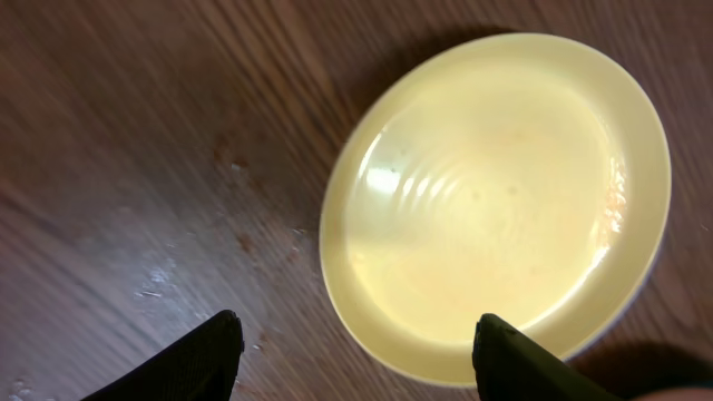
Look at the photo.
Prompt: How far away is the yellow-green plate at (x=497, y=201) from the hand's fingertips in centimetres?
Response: The gap from the gripper tips to the yellow-green plate at (x=497, y=201) is around 13.6 cm.

